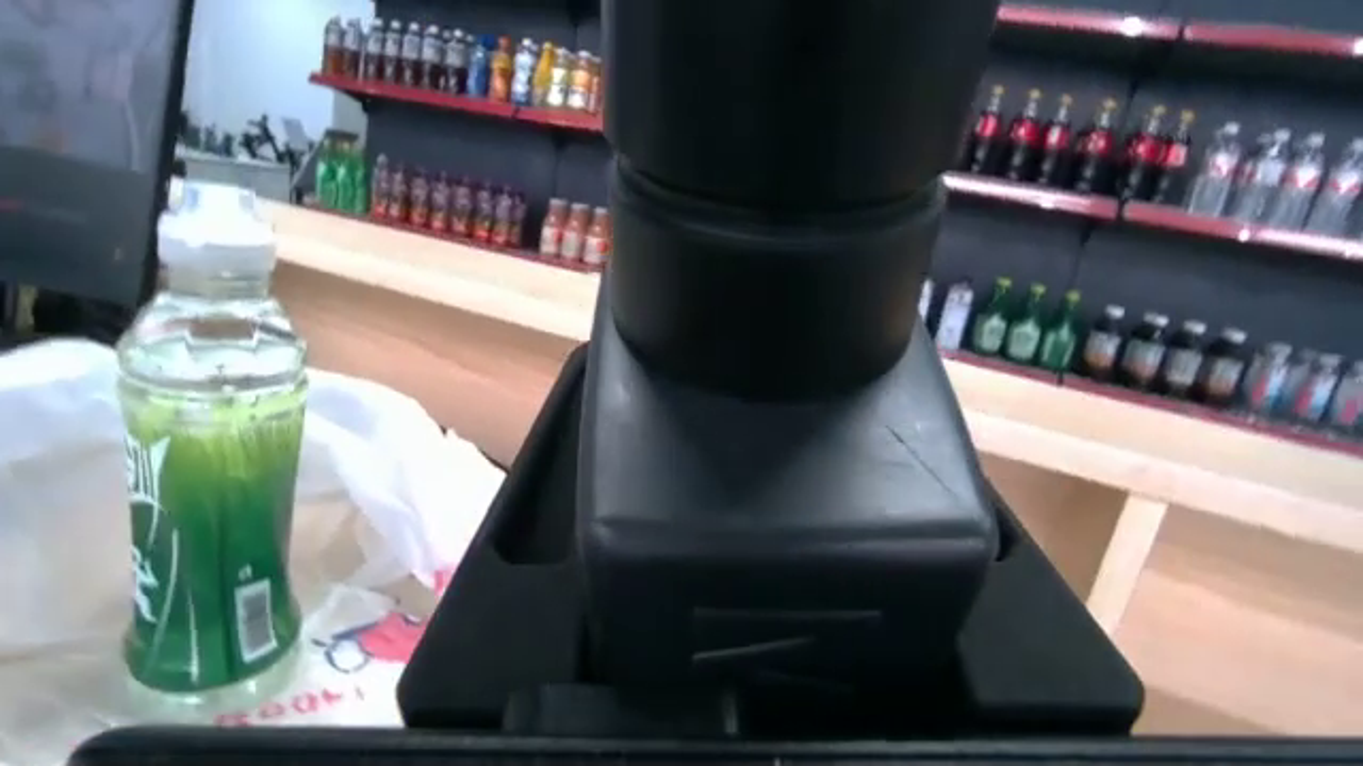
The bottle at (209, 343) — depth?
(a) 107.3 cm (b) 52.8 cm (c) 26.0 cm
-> (c)
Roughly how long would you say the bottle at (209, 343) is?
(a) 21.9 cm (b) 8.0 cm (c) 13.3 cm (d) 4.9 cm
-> (a)
